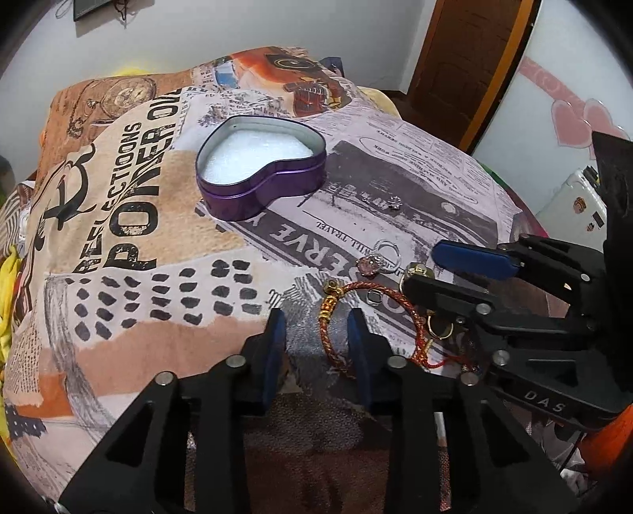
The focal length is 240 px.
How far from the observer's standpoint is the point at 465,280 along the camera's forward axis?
14.2cm

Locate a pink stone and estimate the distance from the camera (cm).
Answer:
(376, 259), 15.0 cm

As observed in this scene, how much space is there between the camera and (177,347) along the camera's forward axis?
0.097 m

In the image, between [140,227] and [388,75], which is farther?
[388,75]

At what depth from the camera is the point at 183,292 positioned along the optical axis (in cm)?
12.5

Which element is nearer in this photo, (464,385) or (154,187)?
(464,385)

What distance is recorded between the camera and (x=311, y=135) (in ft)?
0.596

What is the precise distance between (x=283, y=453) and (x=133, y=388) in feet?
0.229

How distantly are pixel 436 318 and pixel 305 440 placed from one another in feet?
0.320

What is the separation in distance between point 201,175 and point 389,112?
1.403 ft

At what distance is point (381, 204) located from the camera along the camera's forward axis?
0.180 meters

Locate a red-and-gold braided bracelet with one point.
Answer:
(336, 312)

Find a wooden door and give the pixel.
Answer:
[467,51]

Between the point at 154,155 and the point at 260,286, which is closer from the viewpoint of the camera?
the point at 260,286

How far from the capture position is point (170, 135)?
0.199m

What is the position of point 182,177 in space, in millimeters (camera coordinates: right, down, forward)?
(-109, -63, 169)

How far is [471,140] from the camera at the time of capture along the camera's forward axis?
0.904 metres

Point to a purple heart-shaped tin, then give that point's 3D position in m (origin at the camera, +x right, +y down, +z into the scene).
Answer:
(261, 174), at (-0.036, -0.053, 0.152)

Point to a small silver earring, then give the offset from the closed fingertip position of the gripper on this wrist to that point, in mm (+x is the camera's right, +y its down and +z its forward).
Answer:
[394, 203], offset (61, -76, 50)

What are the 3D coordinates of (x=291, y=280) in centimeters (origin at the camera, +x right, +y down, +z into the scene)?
(-1.5, 1.5, 14.0)

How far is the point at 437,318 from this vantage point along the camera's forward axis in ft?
0.420

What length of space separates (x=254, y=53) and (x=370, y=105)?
17.99 inches
